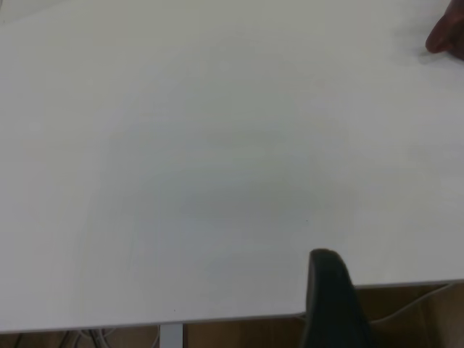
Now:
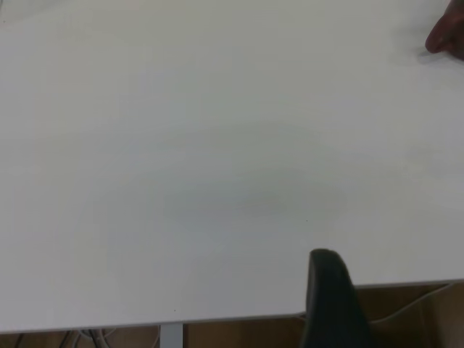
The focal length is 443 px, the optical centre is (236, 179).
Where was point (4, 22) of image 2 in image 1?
[4, 21]
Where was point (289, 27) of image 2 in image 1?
[289, 27]
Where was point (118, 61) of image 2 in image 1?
[118, 60]
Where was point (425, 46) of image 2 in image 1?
[425, 47]
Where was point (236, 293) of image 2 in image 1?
[236, 293]
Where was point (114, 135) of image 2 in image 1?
[114, 135]
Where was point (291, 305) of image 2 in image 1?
[291, 305]
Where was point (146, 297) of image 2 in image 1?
[145, 297]
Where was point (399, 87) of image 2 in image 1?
[399, 87]
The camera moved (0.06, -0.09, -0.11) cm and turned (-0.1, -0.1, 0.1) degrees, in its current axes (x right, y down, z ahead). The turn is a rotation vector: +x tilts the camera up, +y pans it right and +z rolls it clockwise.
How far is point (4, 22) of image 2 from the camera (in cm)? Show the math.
Same point in image 1: (4, 21)
Lens distortion: small
Corrected for the turn = (4, 21) rotated by (0.1, 0.1, -0.1) degrees = (5, 21)
Disparity in x = 5 − 4 = 1 px, too small to triangulate
Estimated depth ≈ 64.6 cm
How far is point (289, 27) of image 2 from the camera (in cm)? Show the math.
Same point in image 1: (289, 27)
Lens distortion: small
Corrected for the turn = (289, 27) rotated by (0.1, 0.1, -0.1) degrees = (290, 26)
Disparity in x = 290 − 289 = 1 px, too small to triangulate
Estimated depth ≈ 60.9 cm
